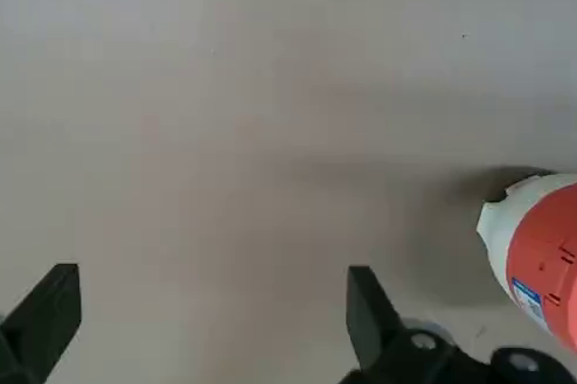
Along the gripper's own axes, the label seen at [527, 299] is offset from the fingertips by 298mm right, 166mm down and 292mm forward.
